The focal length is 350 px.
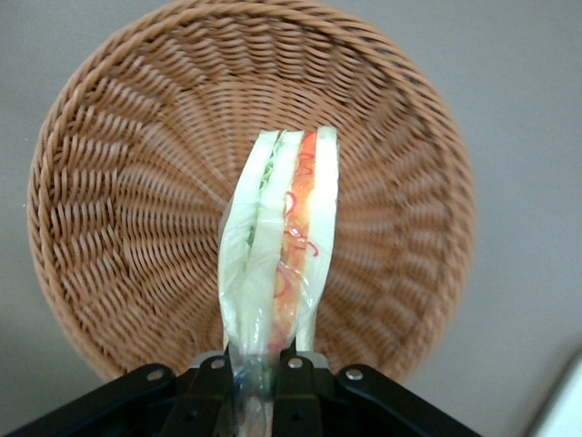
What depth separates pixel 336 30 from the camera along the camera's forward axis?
0.687 ft

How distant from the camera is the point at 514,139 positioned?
0.274m

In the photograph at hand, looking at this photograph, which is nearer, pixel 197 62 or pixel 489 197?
pixel 197 62

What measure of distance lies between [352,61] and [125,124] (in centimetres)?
16.4

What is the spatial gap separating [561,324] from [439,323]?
0.142 metres

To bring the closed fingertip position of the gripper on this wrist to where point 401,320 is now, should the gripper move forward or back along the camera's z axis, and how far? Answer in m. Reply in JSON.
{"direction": "forward", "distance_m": 0.087}

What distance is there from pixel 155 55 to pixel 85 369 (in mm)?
264

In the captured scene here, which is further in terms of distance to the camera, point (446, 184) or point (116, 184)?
point (116, 184)

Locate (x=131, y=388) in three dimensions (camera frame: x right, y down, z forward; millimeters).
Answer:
(-48, 49, 103)

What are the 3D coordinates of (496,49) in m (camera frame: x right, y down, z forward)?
(0.155, -0.132, 0.266)

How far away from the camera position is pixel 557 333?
0.960 feet

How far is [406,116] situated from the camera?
0.226 meters

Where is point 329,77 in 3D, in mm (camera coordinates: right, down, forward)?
(25, -100, 243)

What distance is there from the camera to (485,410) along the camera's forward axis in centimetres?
30.2

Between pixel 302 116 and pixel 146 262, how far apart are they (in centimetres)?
16.5

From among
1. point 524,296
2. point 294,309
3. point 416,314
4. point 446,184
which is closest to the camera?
point 294,309

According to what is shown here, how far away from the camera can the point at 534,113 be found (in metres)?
0.271

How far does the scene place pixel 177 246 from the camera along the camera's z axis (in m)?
0.276

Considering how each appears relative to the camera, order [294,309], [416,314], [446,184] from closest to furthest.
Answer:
1. [294,309]
2. [446,184]
3. [416,314]

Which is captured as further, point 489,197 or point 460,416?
point 460,416

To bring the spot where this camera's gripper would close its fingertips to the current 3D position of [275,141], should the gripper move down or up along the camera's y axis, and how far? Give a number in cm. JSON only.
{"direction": "up", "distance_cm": 9.7}

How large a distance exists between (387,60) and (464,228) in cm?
11.4

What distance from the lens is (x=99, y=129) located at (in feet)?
0.797

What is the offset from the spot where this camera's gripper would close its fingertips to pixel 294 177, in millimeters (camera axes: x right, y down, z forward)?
(12, -75, 10)

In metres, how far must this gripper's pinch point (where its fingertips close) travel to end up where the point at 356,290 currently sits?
0.128

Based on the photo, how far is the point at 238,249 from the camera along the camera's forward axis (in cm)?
15.4
